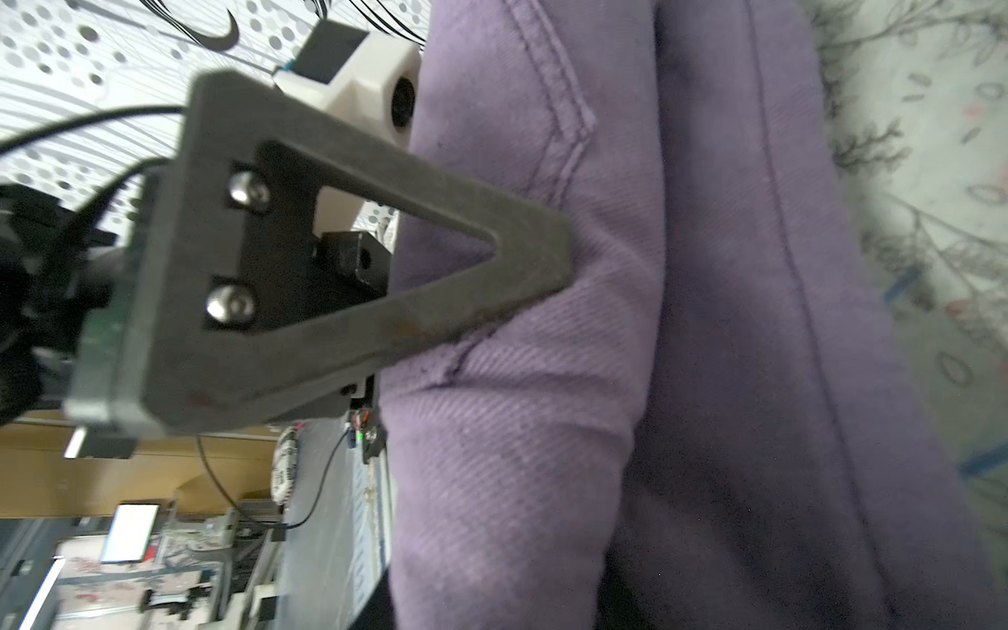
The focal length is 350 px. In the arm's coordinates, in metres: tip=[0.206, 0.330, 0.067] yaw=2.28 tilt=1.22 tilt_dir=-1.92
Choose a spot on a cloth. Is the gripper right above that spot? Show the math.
Cloth: at (642, 93)
Going straight down, the gripper lands at: (629, 518)
Gap right in the picture ≈ 0.063 m
Gap up in the picture ≈ 0.091 m
Picture right, in the arm's axes = (cos(yaw), sin(yaw)) = (cos(2.28), sin(2.28)) = (-0.651, 0.759)
Picture up, in the arm's axes = (-sin(yaw), cos(yaw)) = (-0.759, -0.651)
Move = gap right × picture right + gap up × picture up = 0.063 × (-0.651, 0.759) + 0.091 × (-0.759, -0.651) = (-0.110, -0.011) m
New position = tip + move = (0.206, 0.330) + (-0.110, -0.011) = (0.096, 0.319) m
Distance to move = √((-0.110)² + (-0.011)²) = 0.111 m
Lined up (within 0.02 m)? 0.111 ≥ 0.02, so no
